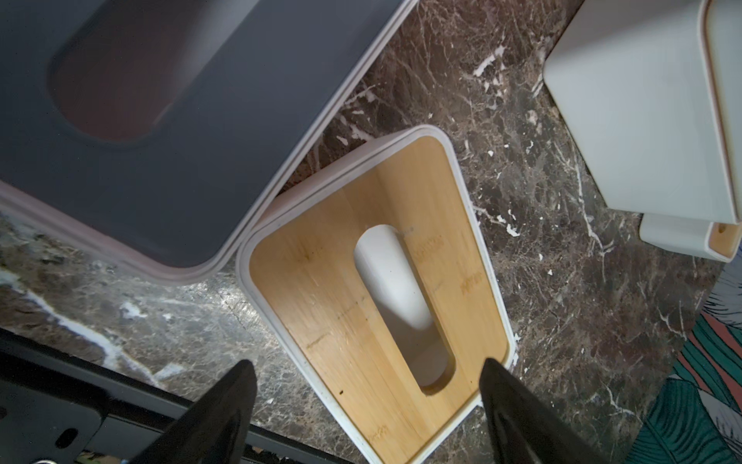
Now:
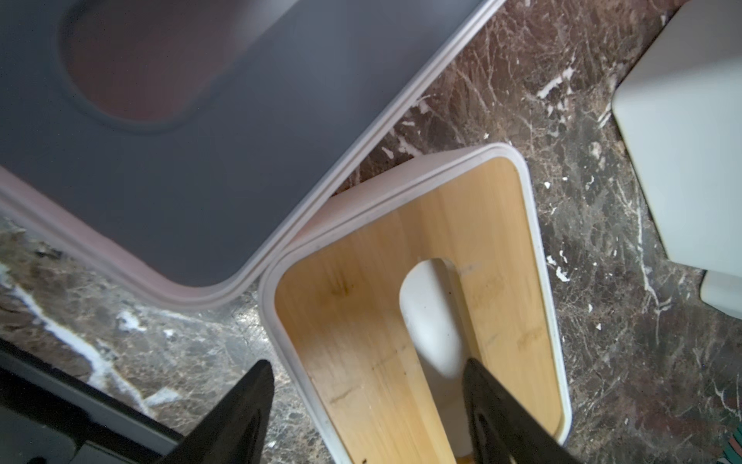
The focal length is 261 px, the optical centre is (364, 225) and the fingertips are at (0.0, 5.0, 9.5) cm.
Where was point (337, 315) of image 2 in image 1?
[304, 278]
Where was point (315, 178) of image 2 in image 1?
[274, 169]
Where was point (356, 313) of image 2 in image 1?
[319, 275]
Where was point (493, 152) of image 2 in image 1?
[419, 133]
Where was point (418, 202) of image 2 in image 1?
[359, 180]
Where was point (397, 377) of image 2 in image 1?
[360, 323]
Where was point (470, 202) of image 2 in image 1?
[404, 176]
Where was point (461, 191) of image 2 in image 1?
[396, 168]
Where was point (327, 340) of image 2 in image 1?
[297, 298]
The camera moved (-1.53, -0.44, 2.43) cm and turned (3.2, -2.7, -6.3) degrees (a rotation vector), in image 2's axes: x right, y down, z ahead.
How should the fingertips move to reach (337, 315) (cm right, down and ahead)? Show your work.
Match in image 1: (304, 278)
Lens distortion: small
With the camera's turn undone = (304, 278) rotated by (-3.2, 2.7, 6.3) degrees = (310, 286)
Disparity in y = 286 - 315 = -29 px
Pixels from centre = 286 - 225 = 61 px
Depth = (focal length * move down - pixels from centre * move ahead) / disparity = (261 * (-0.44) - 61 * 2.43) / (-29) = (-114.84 - 148.23) / (-29) = -263.07 / (-29) = 9.1 cm
Right of the camera = (x - centre x) * depth / focal length = (337 - 364) * 9.1 / 261 = -0.9 cm
Down from the camera = (y - centre y) * depth / focal length = (315 - 225) * 9.1 / 261 = 3.1 cm
From the fingertips = (right, down, depth) - fingertips = (-0.9, 3.1, 9.1) - (0.0, 5.0, 9.5) = (-0.9, -1.9, -0.4) cm
Between the fingers? no
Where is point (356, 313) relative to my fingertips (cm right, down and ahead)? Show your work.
Match in image 1: (319, 275)
Lens distortion: small
With the camera's turn undone = (319, 275) rotated by (-3.2, 2.7, 6.3) degrees = (325, 285)
Disparity in x = 325 - 356 = -31 px
Pixels from centre = 325 - 364 = -39 px
Depth = (focal length * move right - pixels from centre * move ahead) / disparity = (261 * (-1.53) - (-39) * 2.43) / (-31) = (-399.33 - (-94.77)) / (-31) = -304.56 / (-31) = 9.8 cm
Right of the camera ~ -0.3 cm
Down from the camera ~ 3.1 cm
From the fingertips = (right, down, depth) - fingertips = (-0.3, 3.1, 9.8) - (0.0, 5.0, 9.5) = (-0.3, -1.9, 0.3) cm
Between the fingers? maybe
